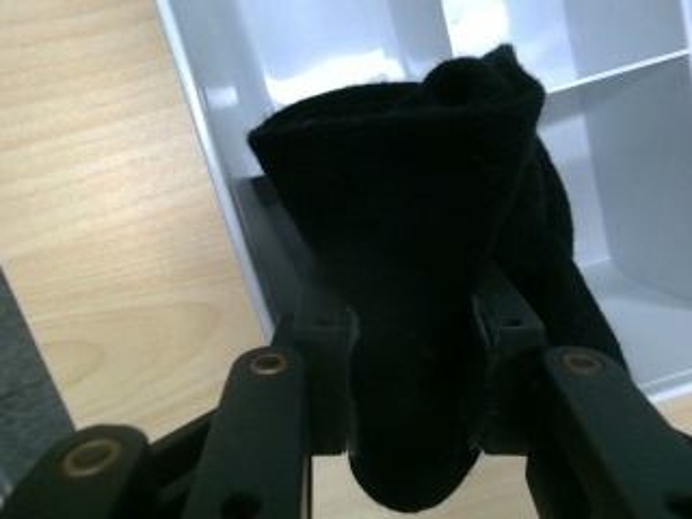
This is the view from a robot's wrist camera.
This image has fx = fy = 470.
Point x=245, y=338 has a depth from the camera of 19 centimetres.
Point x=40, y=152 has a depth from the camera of 17 centimetres.
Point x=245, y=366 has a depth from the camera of 7 centimetres.
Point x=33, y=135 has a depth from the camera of 17 centimetres.
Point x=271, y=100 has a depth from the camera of 17 centimetres.
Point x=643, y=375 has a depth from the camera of 12 centimetres.
